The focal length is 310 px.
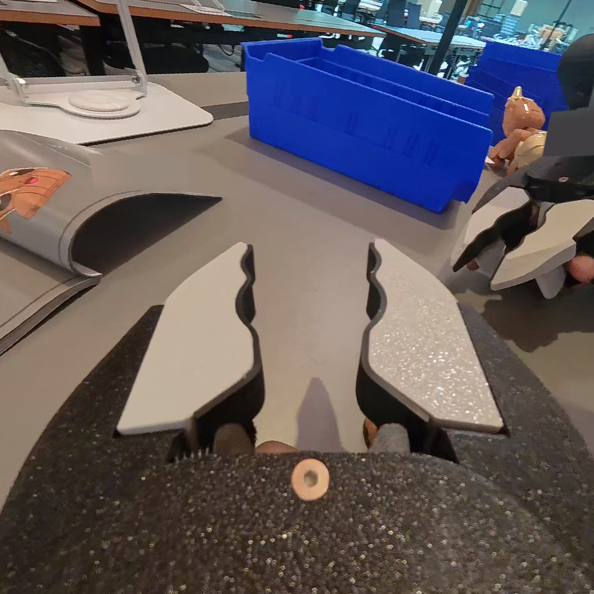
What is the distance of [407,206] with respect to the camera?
34.9 cm

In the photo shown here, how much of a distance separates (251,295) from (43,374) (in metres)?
0.135

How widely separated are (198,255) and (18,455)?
14.4 centimetres

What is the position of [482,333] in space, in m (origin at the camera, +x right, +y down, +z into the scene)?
(0.049, 0.009, 0.081)

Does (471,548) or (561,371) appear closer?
(471,548)

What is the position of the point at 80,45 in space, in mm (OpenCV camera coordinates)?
(-1132, -1320, 1569)

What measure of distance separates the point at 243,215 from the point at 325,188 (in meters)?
0.111

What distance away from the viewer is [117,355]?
80mm

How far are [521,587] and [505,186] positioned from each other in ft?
0.937

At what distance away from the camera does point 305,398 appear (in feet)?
0.597

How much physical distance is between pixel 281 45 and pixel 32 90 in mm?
308

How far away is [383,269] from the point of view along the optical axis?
0.343ft

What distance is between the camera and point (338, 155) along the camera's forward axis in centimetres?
35.6

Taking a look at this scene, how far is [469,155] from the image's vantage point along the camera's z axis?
286 mm

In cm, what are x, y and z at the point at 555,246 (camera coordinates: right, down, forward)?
(16.7, -3.3, 19.0)

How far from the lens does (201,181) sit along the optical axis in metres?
0.309

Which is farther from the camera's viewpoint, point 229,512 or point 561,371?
point 561,371

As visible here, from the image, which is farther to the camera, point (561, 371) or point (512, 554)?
point (561, 371)

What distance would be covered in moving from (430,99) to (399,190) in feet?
0.658

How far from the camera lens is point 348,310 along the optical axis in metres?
0.230

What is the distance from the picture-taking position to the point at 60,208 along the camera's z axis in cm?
18.0
